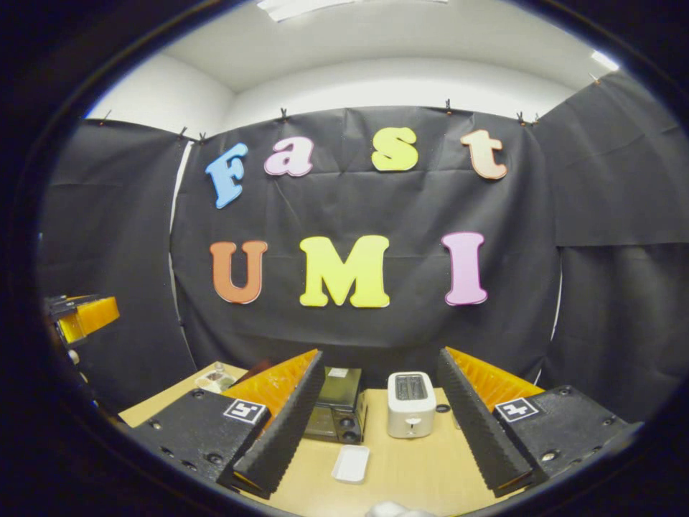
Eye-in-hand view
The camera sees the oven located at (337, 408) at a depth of 42cm.
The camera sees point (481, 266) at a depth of 77cm.
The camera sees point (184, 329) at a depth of 101cm.
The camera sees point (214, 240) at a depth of 98cm.
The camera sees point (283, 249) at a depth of 94cm.
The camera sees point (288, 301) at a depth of 93cm.
